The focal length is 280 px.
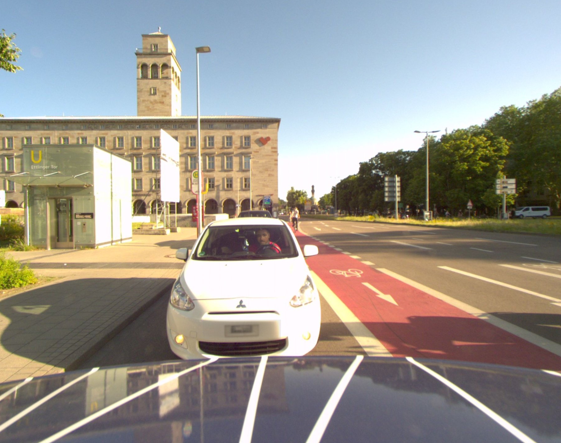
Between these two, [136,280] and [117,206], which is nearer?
[136,280]

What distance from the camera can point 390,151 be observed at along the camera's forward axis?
76514 millimetres

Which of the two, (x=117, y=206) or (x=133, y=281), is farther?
(x=117, y=206)

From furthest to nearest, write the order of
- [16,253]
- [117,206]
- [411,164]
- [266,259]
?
[411,164] > [117,206] > [16,253] > [266,259]

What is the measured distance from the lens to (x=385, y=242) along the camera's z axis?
14.1 metres

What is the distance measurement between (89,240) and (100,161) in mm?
3326

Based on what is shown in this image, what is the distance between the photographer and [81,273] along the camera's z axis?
722cm

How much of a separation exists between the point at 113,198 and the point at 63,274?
241 inches

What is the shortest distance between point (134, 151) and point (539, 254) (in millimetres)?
59489

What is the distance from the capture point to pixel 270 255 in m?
4.57

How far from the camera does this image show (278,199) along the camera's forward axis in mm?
56137

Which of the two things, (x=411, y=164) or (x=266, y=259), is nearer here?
(x=266, y=259)

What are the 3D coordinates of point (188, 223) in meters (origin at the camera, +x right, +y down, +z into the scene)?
(-9.18, 0.19, 27.39)

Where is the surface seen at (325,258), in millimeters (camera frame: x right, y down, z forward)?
(1519, 1272, 9854)

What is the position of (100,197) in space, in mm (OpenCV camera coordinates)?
(-7622, -1015, 11440)

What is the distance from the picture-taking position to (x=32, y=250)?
10.7m

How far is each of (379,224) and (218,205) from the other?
3740cm

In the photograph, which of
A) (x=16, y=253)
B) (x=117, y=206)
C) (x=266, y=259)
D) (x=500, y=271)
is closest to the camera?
(x=266, y=259)

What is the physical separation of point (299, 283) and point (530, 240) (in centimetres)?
1481

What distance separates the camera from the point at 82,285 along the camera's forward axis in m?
6.09

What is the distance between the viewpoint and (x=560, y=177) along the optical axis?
53.9m

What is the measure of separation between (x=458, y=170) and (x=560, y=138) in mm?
18040

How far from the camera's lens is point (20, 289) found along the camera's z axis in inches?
209
